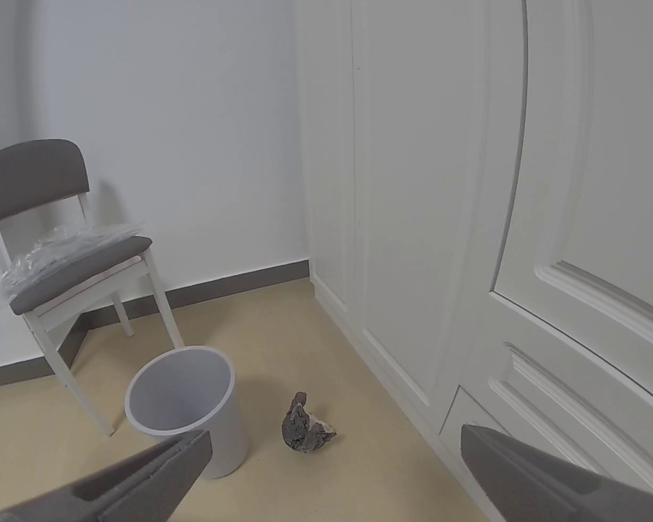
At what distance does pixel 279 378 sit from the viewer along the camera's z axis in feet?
2.52

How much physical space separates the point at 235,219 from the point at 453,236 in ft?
3.15

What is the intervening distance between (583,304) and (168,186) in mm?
1221

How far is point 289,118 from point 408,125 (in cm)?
79.6

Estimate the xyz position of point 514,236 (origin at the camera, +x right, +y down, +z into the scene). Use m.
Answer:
(0.225, -0.035, 0.290)

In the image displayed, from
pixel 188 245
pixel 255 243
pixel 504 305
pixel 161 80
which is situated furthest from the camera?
pixel 255 243

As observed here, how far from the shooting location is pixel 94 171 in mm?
843

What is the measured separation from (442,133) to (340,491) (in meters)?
0.69

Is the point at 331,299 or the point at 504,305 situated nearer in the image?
the point at 504,305

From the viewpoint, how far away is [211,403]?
59.5 cm

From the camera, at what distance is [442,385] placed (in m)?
0.45

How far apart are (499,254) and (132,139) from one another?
118.8 cm

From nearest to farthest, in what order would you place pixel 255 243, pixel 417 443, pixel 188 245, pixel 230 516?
pixel 230 516 → pixel 417 443 → pixel 188 245 → pixel 255 243

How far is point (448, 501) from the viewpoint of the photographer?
40.7 centimetres

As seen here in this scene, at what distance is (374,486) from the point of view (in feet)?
1.51

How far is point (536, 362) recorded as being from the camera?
0.880ft

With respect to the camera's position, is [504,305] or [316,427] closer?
[504,305]

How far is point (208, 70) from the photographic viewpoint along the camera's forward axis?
0.89 meters

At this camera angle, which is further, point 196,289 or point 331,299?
point 196,289

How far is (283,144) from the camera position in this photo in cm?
111.1

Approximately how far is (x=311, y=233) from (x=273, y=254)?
324 millimetres

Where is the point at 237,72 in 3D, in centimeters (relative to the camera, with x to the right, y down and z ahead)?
(-33.9, -73.5, 93.2)

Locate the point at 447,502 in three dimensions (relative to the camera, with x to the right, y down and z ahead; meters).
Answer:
(0.255, 0.494, 0.405)
